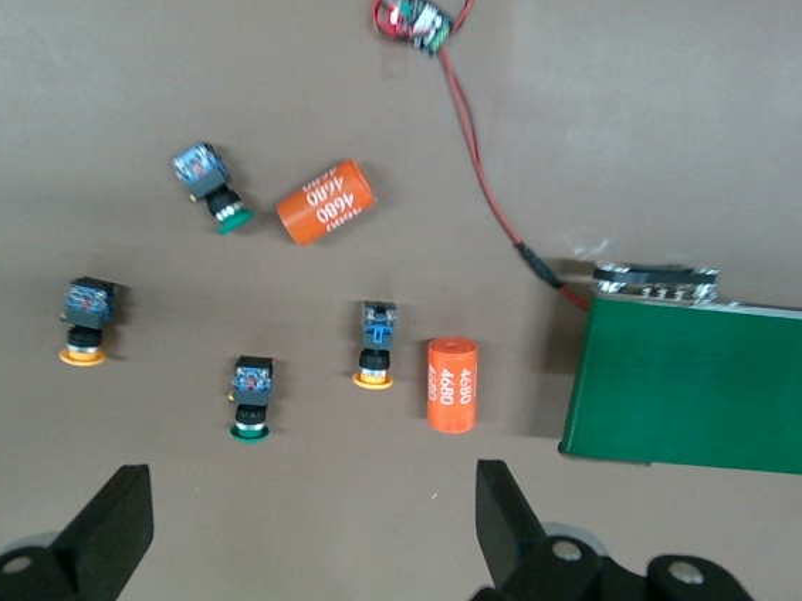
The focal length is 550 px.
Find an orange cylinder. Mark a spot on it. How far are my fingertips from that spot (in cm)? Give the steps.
Where the fingertips would meet: pixel (317, 474), depth ≈ 16.4 cm
Orange cylinder: pixel (337, 196), depth ≈ 46.8 cm
Ahead = object depth − fingertip depth = 46.8 − 16.4 = 30.4 cm
Right of the fingertips ≈ -0.3 cm
Down from the fingertips ≈ -12.1 cm
Straight-line distance = √(ahead² + right² + down²) = √(30.4² + (-0.3)² + (-12.1)²) = 32.7 cm
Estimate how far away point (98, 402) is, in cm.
55.7
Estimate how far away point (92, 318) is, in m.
0.507
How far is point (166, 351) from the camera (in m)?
0.545
